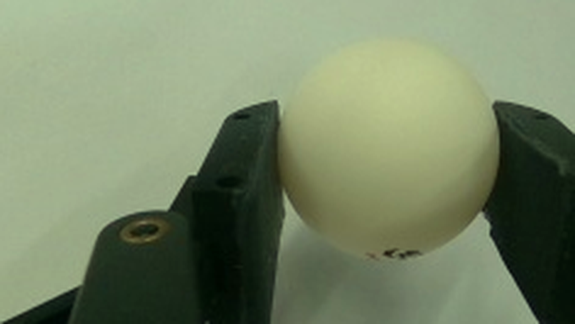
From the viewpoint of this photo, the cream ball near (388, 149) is 3.0 in away.
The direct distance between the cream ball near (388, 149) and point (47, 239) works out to 3.5 in.
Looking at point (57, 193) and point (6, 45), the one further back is point (6, 45).
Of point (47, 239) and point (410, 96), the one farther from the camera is point (47, 239).
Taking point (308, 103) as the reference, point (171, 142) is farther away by 2.1 in.
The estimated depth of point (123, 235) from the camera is 3.0 in.
